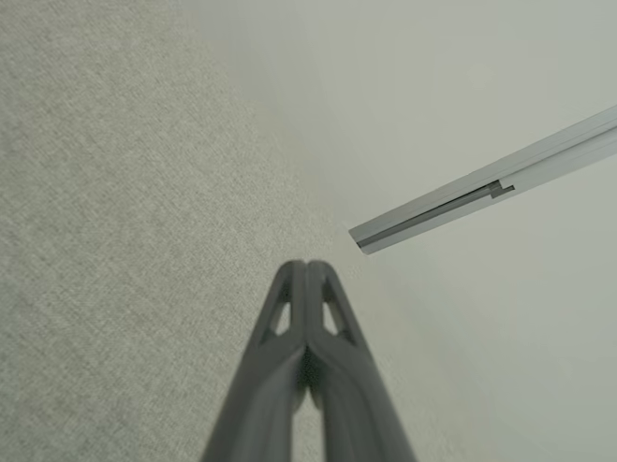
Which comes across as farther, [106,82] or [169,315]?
[106,82]

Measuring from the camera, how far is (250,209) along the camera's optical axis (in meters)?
0.303

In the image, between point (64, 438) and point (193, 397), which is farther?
point (193, 397)

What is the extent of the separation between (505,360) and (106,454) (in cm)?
84.6

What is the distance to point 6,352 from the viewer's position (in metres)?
0.148

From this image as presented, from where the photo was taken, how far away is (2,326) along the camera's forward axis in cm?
15.0

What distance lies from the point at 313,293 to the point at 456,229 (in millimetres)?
708

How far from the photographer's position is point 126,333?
18.5 centimetres

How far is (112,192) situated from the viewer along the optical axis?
0.212 m

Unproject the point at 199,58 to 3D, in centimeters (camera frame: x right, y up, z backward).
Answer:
(-8.0, 13.0, -34.7)

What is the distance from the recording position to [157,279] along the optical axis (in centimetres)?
21.1

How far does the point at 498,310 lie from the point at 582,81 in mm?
400

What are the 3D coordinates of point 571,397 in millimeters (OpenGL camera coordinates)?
(513, -325, -863)

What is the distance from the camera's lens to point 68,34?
23.5 cm

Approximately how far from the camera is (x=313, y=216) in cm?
38.6

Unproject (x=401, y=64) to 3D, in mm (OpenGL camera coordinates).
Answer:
(131, 235, -643)

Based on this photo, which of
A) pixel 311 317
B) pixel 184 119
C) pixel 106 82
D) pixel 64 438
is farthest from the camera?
pixel 184 119

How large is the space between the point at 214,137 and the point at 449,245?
562mm

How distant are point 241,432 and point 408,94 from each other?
65.6 centimetres

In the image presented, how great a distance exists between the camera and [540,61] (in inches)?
23.88

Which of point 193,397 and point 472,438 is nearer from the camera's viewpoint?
point 193,397

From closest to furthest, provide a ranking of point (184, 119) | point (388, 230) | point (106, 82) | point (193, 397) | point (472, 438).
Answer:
point (193, 397), point (106, 82), point (184, 119), point (472, 438), point (388, 230)

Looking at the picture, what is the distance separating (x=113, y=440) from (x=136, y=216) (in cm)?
9.9
